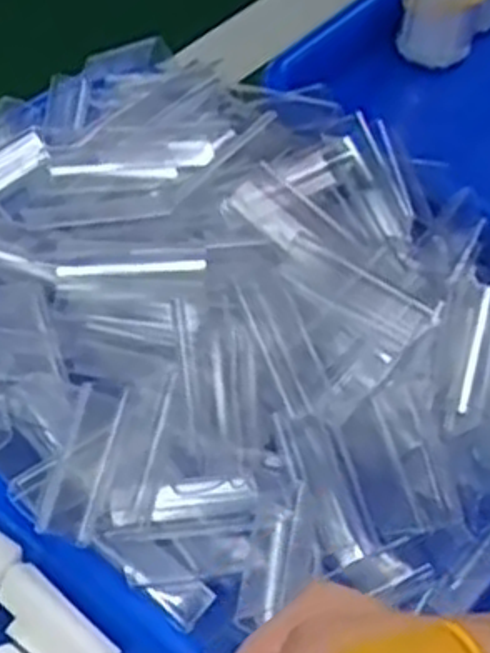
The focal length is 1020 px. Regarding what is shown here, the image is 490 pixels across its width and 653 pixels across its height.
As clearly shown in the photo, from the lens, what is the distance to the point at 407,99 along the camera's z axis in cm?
61.3

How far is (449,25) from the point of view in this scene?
1.898 ft

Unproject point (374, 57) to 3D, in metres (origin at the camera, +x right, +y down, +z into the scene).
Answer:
(0.071, -0.150, 0.603)

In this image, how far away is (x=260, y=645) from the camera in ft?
0.69

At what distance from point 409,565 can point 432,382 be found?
6.9 centimetres

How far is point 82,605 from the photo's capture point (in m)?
0.34

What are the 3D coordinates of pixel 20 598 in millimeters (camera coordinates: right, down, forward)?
(-78, 94, 340)

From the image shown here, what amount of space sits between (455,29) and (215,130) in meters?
0.19

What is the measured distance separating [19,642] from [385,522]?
140mm

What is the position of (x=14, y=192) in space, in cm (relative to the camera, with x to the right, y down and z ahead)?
(-9.4, -5.4, 41.5)

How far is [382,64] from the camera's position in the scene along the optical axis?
1.986ft

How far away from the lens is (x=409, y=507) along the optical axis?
1.215 feet

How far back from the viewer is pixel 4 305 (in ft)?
1.36

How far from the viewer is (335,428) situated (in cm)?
37.3

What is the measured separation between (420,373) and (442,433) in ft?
0.08

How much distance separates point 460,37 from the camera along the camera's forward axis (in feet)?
1.94

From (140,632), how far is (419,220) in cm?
21.6
